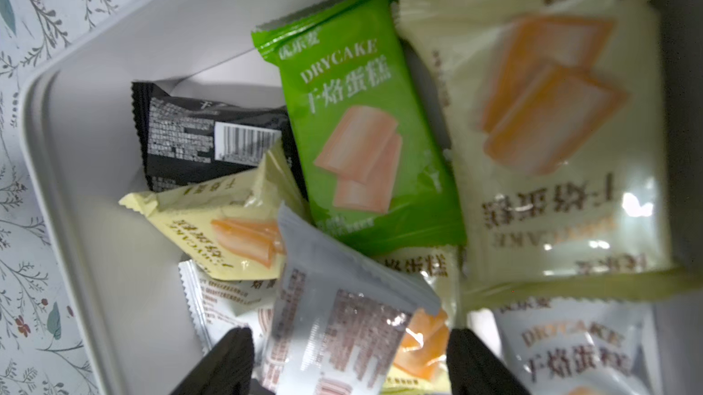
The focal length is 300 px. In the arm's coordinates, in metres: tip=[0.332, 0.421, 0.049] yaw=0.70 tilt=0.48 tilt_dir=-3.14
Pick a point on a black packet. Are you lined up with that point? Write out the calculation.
Black packet: at (186, 156)
Spot straight below the gripper: (354, 344)
Error right in the picture ≈ -0.080 m
Error up in the picture ≈ 0.049 m
Picture right, in the arm's axes = (cos(yaw), sin(yaw)) = (cos(0.70), sin(0.70)) = (0.765, 0.644)
Picture up, in the arm's axes = (-sin(yaw), cos(yaw)) = (-0.644, 0.765)
Move = error right × picture right + error up × picture up = -0.080 × (0.765, 0.644) + 0.049 × (-0.644, 0.765) = (-0.093, -0.014) m
New position = tip + move = (0.332, 0.421) + (-0.093, -0.014) = (0.239, 0.407) m
Distance to move = √((-0.093)² + (-0.014)²) = 0.094 m
Lined up (within 0.02 m)? 0.094 ≥ 0.02, so no
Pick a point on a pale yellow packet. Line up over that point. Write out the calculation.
Pale yellow packet: at (217, 216)
Spot straight below the gripper: (354, 344)
Error right in the picture ≈ -0.055 m
Error up in the picture ≈ 0.032 m
Picture right, in the arm's axes = (cos(yaw), sin(yaw)) = (cos(0.70), sin(0.70)) = (0.765, 0.644)
Picture up, in the arm's axes = (-sin(yaw), cos(yaw)) = (-0.644, 0.765)
Move = error right × picture right + error up × picture up = -0.055 × (0.765, 0.644) + 0.032 × (-0.644, 0.765) = (-0.063, -0.011) m
New position = tip + move = (0.332, 0.421) + (-0.063, -0.011) = (0.269, 0.410) m
Distance to move = √((-0.063)² + (-0.011)²) = 0.064 m
Lined up already (within 0.02 m)? 0.064 ≥ 0.02, so no
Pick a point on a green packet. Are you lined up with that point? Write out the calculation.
Green packet: at (379, 181)
Spot straight below the gripper: (354, 344)
Error right in the picture ≈ 0.003 m
Error up in the picture ≈ 0.047 m
Picture right, in the arm's axes = (cos(yaw), sin(yaw)) = (cos(0.70), sin(0.70)) = (0.765, 0.644)
Picture up, in the arm's axes = (-sin(yaw), cos(yaw)) = (-0.644, 0.765)
Move = error right × picture right + error up × picture up = 0.003 × (0.765, 0.644) + 0.047 × (-0.644, 0.765) = (-0.028, 0.038) m
New position = tip + move = (0.332, 0.421) + (-0.028, 0.038) = (0.304, 0.459) m
Distance to move = √((-0.028)² + 0.038²) = 0.047 m
Lined up (within 0.02 m)? 0.047 ≥ 0.02, so no
